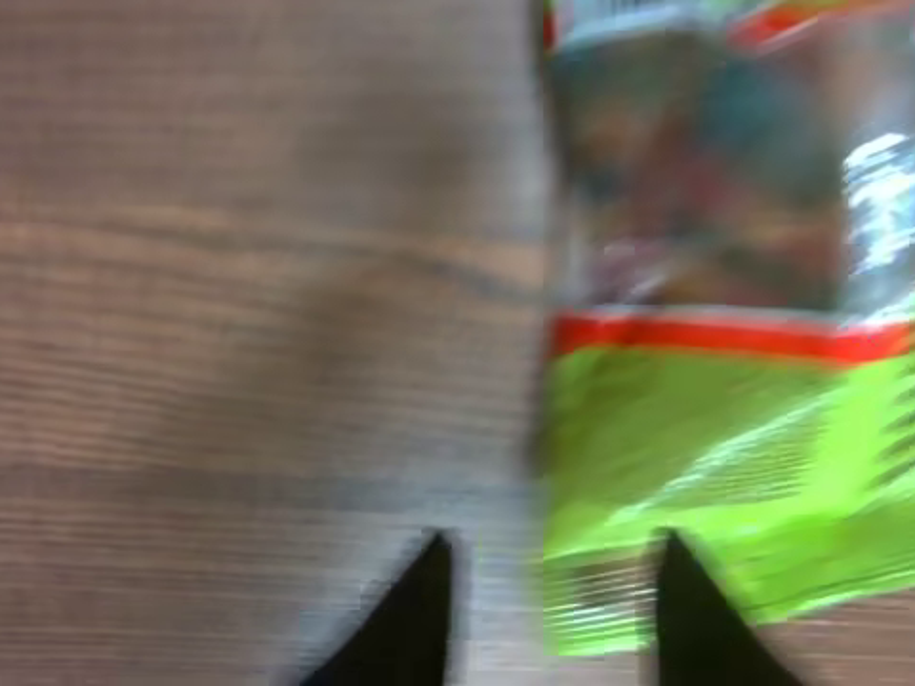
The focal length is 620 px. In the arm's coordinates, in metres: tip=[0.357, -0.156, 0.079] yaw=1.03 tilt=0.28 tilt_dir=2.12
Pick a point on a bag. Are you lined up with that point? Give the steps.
Bag: at (772, 383)
Going straight down, the gripper lands at: (503, 399)
Offset right in the picture ≈ 0.058 m
Offset up in the picture ≈ 0.015 m
Picture right, in the arm's axes = (cos(yaw), sin(yaw)) = (cos(1.03), sin(1.03)) = (0.515, 0.857)
Picture up, in the arm's axes = (-sin(yaw), cos(yaw)) = (-0.857, 0.515)
Move = offset right × picture right + offset up × picture up = 0.058 × (0.515, 0.857) + 0.015 × (-0.857, 0.515) = (0.017, 0.057) m
New position = tip + move = (0.357, -0.156) + (0.017, 0.057) = (0.374, -0.099) m
Length of the move = √(0.017² + 0.057²) = 0.059 m
Lined up (within 0.02 m)? 0.059 ≥ 0.02, so no
